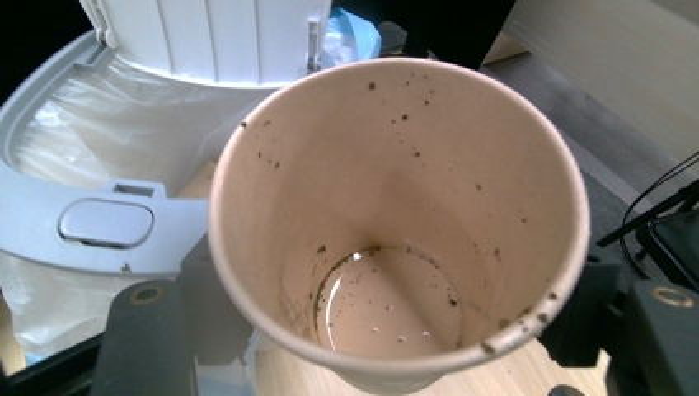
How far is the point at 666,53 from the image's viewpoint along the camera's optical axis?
1118 millimetres

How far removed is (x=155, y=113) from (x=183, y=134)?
41 mm

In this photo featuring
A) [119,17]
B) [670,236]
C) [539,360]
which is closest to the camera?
[119,17]

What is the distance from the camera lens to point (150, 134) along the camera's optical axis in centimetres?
30.6

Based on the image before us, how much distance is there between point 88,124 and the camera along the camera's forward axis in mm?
247

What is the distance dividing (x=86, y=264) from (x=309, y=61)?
0.581 feet

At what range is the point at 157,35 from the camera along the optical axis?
0.813ft

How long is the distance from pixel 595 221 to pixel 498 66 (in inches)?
37.44

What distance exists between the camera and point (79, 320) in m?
0.186

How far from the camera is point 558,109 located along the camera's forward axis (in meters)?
1.670

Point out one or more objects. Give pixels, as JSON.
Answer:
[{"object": "cup", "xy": [396, 223]}]

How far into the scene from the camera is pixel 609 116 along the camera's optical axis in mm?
1668

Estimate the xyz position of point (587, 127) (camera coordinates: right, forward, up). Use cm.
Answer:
(108.1, 160.9, 31.4)

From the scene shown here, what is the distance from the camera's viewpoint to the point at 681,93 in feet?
3.690

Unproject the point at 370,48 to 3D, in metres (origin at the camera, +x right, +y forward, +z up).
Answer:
(0.015, 0.250, 0.104)

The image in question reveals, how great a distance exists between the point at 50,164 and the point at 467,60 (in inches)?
54.76

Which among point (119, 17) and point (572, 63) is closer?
point (119, 17)

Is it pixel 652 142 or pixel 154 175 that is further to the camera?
pixel 652 142
